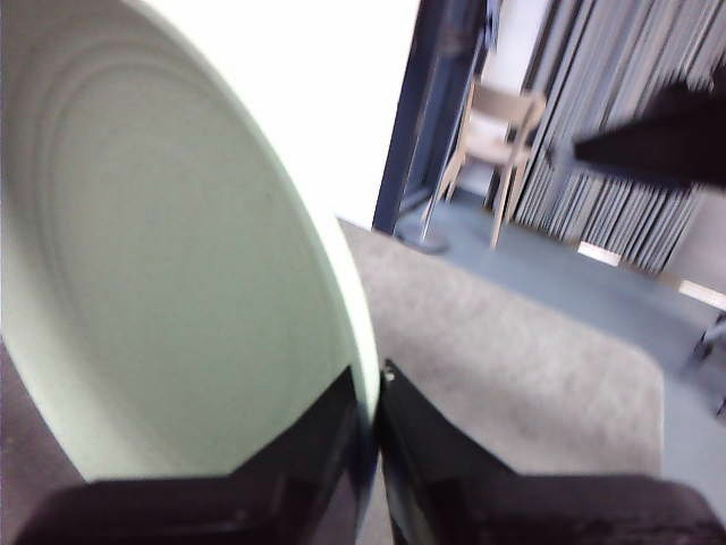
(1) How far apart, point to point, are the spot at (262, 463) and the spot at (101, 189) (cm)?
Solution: 12.0 cm.
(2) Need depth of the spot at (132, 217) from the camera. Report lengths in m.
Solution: 0.161 m.
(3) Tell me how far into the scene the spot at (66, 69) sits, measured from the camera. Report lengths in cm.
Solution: 14.8 cm.
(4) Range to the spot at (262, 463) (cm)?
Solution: 8.3 cm.
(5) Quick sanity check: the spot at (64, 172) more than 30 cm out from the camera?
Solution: No.
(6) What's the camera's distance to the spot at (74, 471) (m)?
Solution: 0.423 m.
